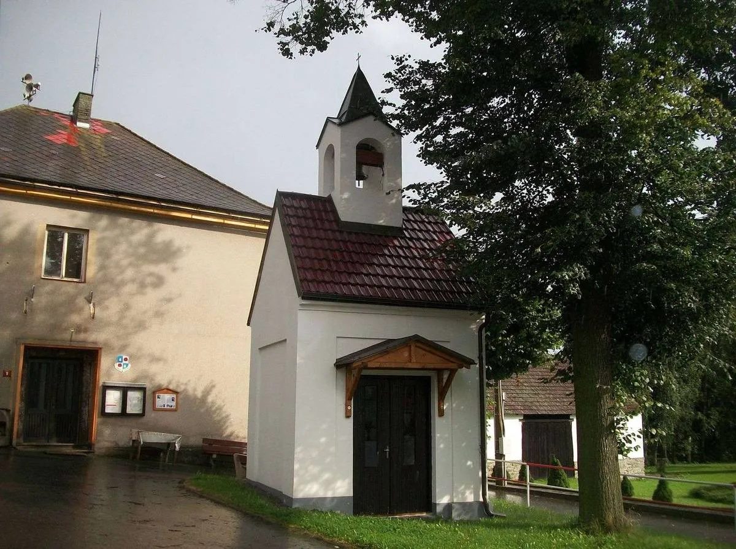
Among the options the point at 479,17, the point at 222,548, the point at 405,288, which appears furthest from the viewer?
the point at 405,288

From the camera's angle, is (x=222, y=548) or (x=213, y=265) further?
(x=213, y=265)

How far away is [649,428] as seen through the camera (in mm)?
10891

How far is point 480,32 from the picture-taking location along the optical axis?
11.0 m

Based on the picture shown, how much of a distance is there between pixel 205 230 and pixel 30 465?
8.57 m

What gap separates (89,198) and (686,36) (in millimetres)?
14907

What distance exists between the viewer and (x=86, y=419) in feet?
62.1

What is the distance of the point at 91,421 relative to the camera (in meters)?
18.8

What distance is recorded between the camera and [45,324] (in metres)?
18.2

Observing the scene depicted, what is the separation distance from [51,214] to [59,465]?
6.85 m

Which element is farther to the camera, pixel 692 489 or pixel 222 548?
pixel 692 489

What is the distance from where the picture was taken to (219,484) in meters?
13.9

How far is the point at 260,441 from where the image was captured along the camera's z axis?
1409 cm

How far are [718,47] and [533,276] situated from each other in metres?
5.19

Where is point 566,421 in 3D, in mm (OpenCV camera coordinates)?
(8785, 6490, 31281)

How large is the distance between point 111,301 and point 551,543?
45.5 ft

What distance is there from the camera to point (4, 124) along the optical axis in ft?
67.9

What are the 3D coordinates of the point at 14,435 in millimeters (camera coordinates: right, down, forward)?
(-8813, 4020, 17609)

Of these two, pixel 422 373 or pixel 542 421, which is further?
pixel 542 421

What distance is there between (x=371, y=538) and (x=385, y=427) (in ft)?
11.1

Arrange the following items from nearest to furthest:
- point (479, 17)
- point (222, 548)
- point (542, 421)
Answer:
point (222, 548) → point (479, 17) → point (542, 421)

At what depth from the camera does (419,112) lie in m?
12.7

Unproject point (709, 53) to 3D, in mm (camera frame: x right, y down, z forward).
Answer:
(5804, -3748, 11992)
